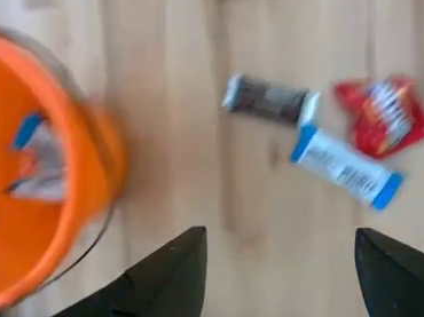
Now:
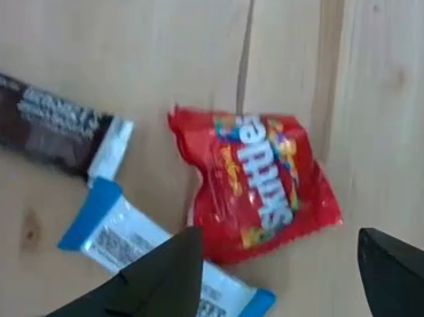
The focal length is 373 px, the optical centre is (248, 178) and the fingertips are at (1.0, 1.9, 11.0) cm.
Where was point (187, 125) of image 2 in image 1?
[344, 92]
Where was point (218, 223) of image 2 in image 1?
[365, 140]
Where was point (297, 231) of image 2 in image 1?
[410, 141]
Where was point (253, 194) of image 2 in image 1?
[382, 122]
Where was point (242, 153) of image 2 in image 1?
[374, 102]
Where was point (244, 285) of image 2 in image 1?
[384, 171]
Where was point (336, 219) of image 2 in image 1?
out of view
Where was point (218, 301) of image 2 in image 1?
[371, 179]
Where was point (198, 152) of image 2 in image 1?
[351, 105]
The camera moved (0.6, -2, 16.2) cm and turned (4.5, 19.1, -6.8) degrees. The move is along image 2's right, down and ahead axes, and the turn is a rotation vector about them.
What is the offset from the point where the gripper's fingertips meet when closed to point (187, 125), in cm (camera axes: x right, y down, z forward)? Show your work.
Match in image 1: (344, 92)
Lens distortion: small
With the camera's turn undone = (344, 92) rotated by (-4.5, -19.1, 6.8) degrees = (225, 129)
Shift in x = 225 - 187 = 38 px
Pixels from centre = 225 - 248 = -23 px
Depth = (focal length * move right - pixels from centre * move ahead) / shift = (373 * 0.6 - (-23) * 16.2) / 38 = (223.8 - (-372.6)) / 38 = 596.4 / 38 = 15.7 cm
Right of the camera = (x - centre x) * depth / focal length = (187 - 248) * 15.7 / 373 = -2.6 cm
Down from the camera = (y - centre y) * depth / focal length = (125 - 178) * 15.7 / 373 = -2.2 cm
From the fingertips = (right, down, depth) - fingertips = (-2.6, -2.2, 15.7) - (1.0, 1.9, 11.0) = (-3.6, -4.1, 4.7) cm
Between the fingers? no
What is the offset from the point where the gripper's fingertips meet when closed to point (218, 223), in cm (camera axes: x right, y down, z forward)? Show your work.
Match in image 1: (365, 140)
Lens distortion: small
With the camera's turn undone = (365, 140) rotated by (-4.5, -19.1, 6.8) degrees = (239, 177)
Shift in y = 177 - 223 = -46 px
Pixels from centre = 177 - 178 = -1 px
Depth = (focal length * move down - pixels from centre * move ahead) / shift = (373 * (-2) - (-1) * 16.2) / (-46) = (-746 - (-16.2)) / (-46) = -729.8 / (-46) = 15.9 cm
Right of the camera = (x - centre x) * depth / focal length = (218 - 248) * 15.9 / 373 = -1.3 cm
Down from the camera = (y - centre y) * depth / focal length = (223 - 178) * 15.9 / 373 = 1.9 cm
From the fingertips = (right, down, depth) - fingertips = (-1.3, 1.9, 15.9) - (1.0, 1.9, 11.0) = (-2.3, 0.0, 4.9) cm
Between the fingers? no
